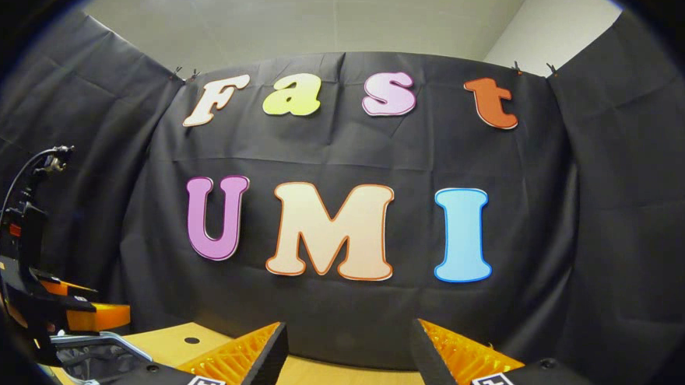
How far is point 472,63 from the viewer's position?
0.854m

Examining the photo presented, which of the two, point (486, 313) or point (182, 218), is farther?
point (182, 218)

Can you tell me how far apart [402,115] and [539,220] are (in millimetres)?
621

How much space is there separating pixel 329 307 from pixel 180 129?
1.060 metres

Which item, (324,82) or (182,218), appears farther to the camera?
(324,82)

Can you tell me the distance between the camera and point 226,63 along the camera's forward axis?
2.332m

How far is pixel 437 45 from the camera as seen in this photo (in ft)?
6.018

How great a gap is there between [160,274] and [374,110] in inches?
43.41

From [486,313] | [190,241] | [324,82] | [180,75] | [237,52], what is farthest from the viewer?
[237,52]

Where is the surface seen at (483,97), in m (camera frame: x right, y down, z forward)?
(0.534, -0.431, 0.788)

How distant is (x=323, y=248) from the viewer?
2.350 feet

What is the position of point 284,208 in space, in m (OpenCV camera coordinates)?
(-0.181, 0.053, 0.762)

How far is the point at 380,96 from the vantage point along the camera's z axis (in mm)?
877

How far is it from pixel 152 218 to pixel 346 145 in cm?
86.8

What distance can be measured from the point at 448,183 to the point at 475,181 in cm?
9.2

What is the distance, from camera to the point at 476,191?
2.274 feet

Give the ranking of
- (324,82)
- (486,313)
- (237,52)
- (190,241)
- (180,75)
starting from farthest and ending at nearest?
1. (237,52)
2. (180,75)
3. (324,82)
4. (190,241)
5. (486,313)

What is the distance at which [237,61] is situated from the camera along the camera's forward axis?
232.0cm

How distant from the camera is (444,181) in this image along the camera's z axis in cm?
73.0

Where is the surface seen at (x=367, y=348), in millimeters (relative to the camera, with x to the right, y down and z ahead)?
(69, 523, 601)

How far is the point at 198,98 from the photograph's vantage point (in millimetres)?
1022

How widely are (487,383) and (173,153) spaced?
3.901ft

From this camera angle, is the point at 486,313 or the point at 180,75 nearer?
the point at 486,313
